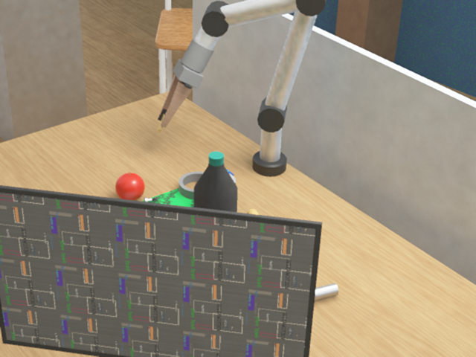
### Please tell me the depth of point <179, 192> as seen from the camera. (Unit: feet) Tell me briefly.
I'd say 6.9 feet.

### depth from camera for point <284, 150>
(Unit: feet) Tell me briefly.
Roughly 7.8 feet.

### camera to point <70, 71> distance pls
(Unit: feet) Tell me briefly.
The camera is 12.1 feet from point <70, 71>.

### How much farther away does point <357, 230> sit than point <63, 230>, in feet? Tell me briefly.
2.2 feet behind.

### Taking depth into account, what's the distance between point <179, 192> and point <63, 230>, in feet? Tell me briefly.
Roughly 2.6 feet in a straight line.

